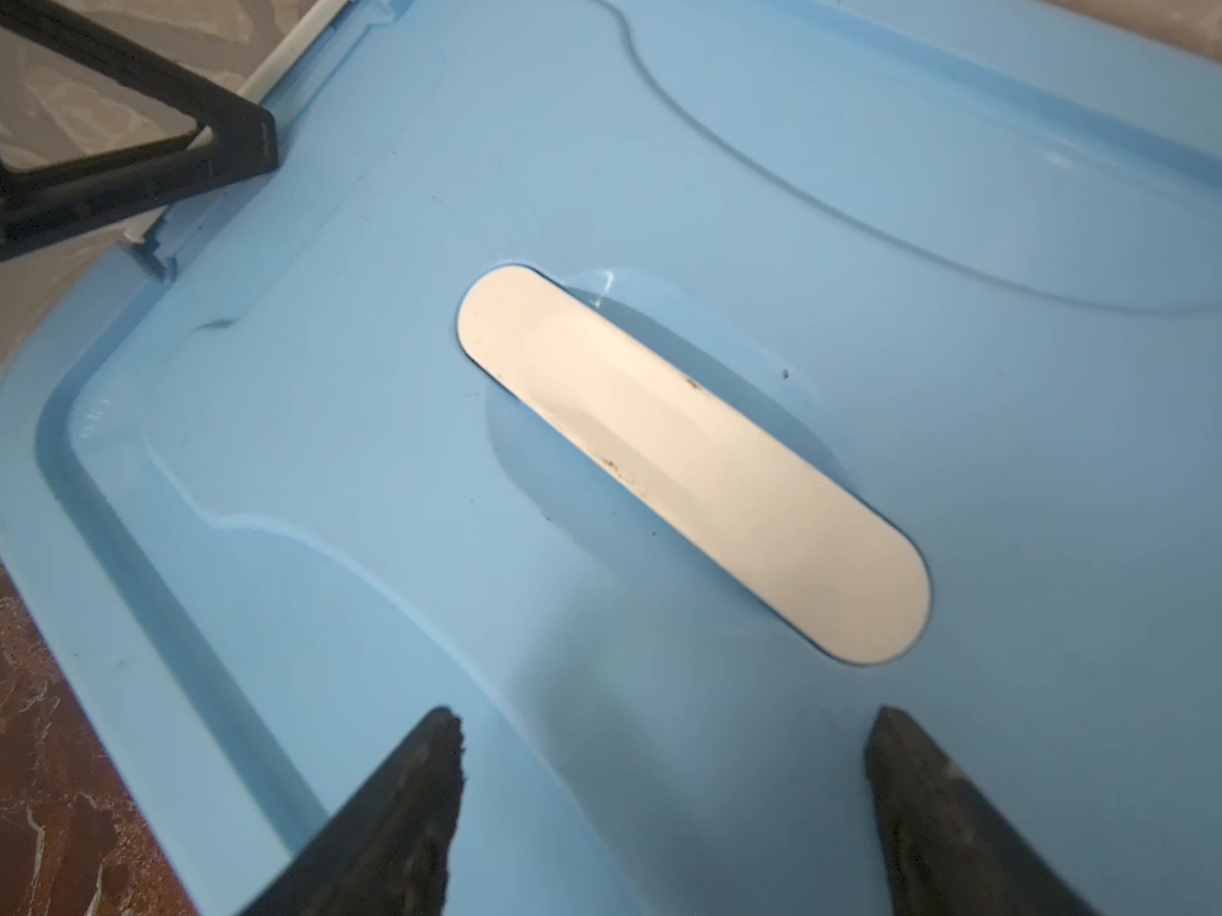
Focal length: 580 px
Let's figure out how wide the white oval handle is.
2.4 cm
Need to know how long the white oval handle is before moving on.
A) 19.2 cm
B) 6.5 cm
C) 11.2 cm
C
